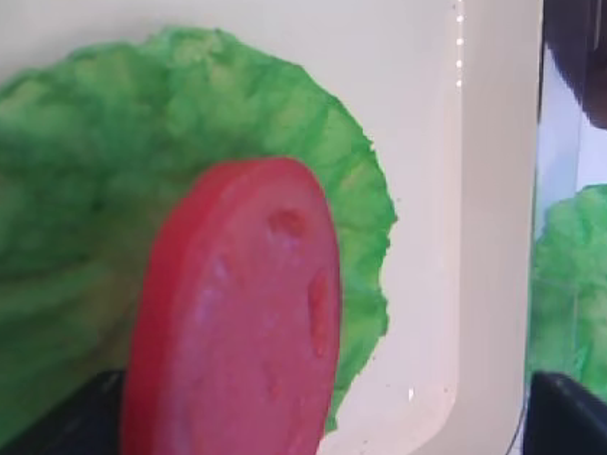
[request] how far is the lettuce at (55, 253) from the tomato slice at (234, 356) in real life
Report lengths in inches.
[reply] 1.7 inches.
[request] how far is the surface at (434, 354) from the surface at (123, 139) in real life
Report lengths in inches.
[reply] 6.3 inches.
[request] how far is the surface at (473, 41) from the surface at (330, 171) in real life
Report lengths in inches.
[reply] 3.3 inches.
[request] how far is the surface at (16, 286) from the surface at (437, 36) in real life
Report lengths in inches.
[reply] 5.9 inches.
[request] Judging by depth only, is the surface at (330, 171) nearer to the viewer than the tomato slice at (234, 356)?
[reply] No.
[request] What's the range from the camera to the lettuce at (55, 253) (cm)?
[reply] 13.7 centimetres.
